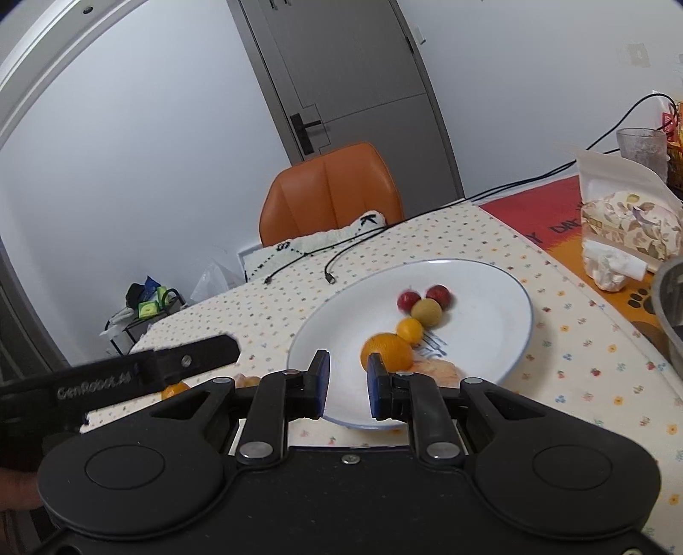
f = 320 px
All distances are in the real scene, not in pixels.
1. So how far is point (132, 498) from point (92, 203)? A rough figure will do. Answer in a sentence.
The actual distance between point (132, 498) and point (92, 203) is close to 91 inches.
2. Between point (132, 498) and point (416, 418), what's closest to the camera? Answer in a sentence.
Depth-wise, of point (132, 498) and point (416, 418), the nearer is point (132, 498).
3. How far off is point (350, 235) from point (416, 418)? A rough figure will do. Answer in a sentence.
Between point (416, 418) and point (350, 235), the distance is 32 inches.
4. How far does the camera sit from point (92, 203)? A rough figure will do. Answer in a sentence.
From the viewpoint of this photo, point (92, 203) is 61 inches away.
5. Point (165, 326) — depth? A rough figure will do. Answer in a sentence.
The camera is separated from point (165, 326) by 22 inches.
6. What's the camera depth reading for point (404, 308)? A rough figure will do. Answer in a sentence.
The range from the camera to point (404, 308) is 12 inches.
